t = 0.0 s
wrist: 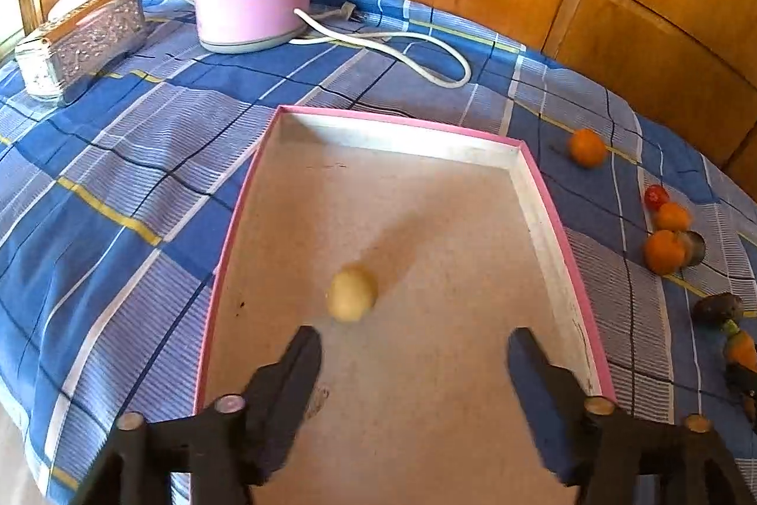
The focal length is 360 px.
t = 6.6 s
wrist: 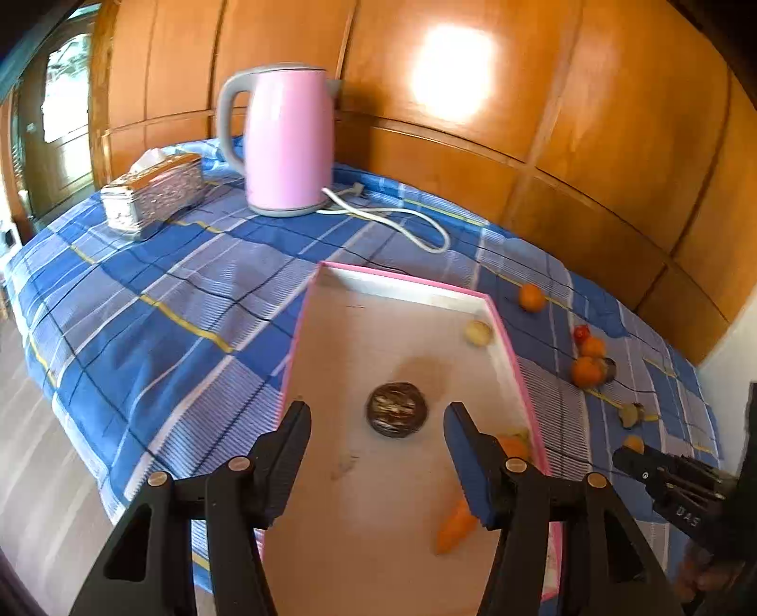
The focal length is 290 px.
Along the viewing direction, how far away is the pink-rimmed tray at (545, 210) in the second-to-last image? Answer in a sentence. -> That's 22.8 cm.
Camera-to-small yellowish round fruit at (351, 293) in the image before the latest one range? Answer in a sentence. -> The camera is 16.5 cm from the small yellowish round fruit at (351, 293) in the image before the latest one.
